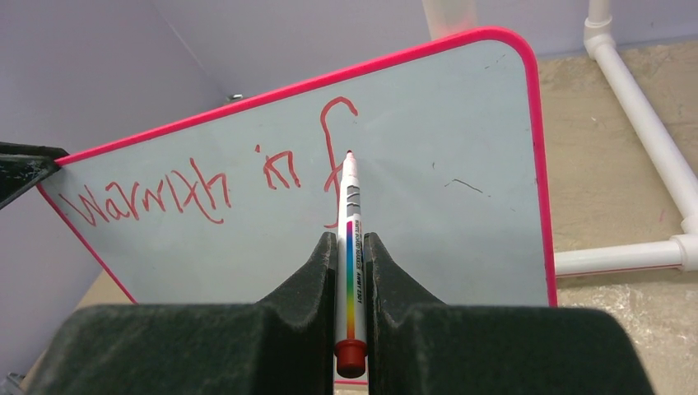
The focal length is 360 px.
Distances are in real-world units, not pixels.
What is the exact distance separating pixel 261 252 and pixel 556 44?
1.905 feet

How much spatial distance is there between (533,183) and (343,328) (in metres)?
0.156

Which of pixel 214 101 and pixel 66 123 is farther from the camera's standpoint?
pixel 214 101

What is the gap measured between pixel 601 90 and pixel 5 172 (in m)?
0.672

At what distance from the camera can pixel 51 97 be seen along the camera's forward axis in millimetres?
640

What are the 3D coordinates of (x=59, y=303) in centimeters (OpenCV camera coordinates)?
(-55.5, 18.9, 66.2)

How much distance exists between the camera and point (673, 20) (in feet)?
1.665

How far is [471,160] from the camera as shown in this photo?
208 mm

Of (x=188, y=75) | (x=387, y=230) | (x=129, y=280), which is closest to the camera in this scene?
(x=387, y=230)

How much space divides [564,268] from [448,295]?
160 millimetres

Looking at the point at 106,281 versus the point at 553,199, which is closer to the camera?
the point at 553,199

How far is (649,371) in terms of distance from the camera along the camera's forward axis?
300 millimetres

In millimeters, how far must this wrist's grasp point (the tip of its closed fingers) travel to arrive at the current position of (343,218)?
22

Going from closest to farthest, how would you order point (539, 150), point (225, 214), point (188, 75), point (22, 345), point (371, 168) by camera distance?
point (539, 150) → point (371, 168) → point (225, 214) → point (22, 345) → point (188, 75)

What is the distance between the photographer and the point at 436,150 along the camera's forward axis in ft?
0.692

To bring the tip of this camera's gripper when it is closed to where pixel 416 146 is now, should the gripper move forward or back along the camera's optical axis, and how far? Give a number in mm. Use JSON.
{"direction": "forward", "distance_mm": 65}

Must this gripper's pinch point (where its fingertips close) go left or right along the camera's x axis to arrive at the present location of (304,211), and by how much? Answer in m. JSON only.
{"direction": "left", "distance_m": 0.036}

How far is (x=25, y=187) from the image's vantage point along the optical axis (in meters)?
0.293

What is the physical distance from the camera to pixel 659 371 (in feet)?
0.978

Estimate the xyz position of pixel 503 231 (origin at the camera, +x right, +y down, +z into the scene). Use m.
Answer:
(0.094, 0.019, 0.227)

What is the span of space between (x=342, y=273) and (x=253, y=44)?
81.0 centimetres

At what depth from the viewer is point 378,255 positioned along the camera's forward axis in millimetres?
115

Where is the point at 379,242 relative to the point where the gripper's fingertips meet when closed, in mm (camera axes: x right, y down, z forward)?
(11, -11, -16)

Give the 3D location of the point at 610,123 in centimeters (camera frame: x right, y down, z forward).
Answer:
(33.0, -10.3, 45.8)

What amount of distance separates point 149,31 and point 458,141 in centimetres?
85.5

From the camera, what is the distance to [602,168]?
425 mm

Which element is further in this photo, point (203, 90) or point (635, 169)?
point (203, 90)
